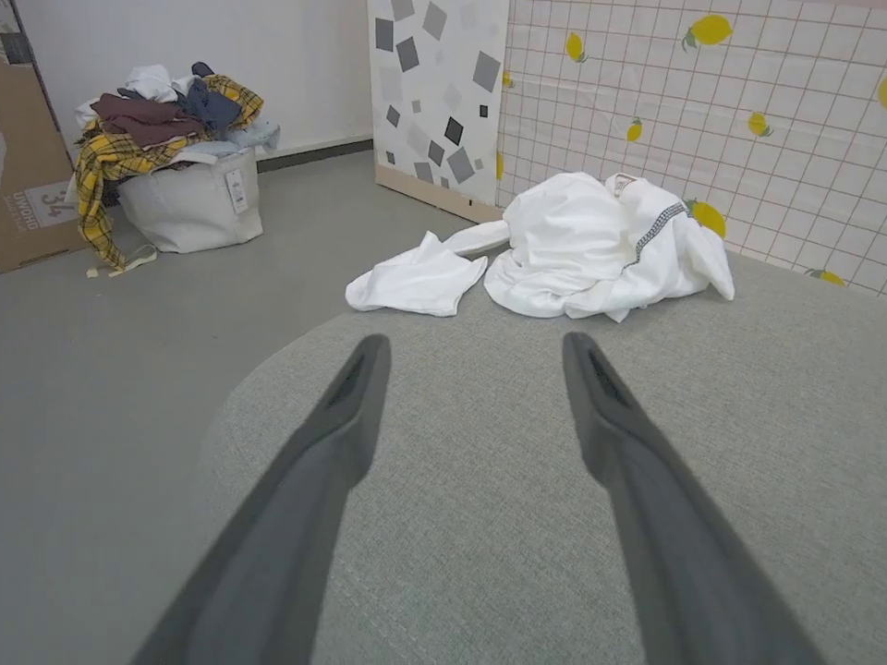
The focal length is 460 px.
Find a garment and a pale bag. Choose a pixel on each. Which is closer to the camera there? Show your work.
Garment: at (143, 118), depth ≈ 106.1 cm
Pale bag: at (188, 206), depth ≈ 122.0 cm
Compare the depths: 106.1 < 122.0
Closer: garment
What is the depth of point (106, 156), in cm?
103.7
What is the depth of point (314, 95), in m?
1.807
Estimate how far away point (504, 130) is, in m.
1.247
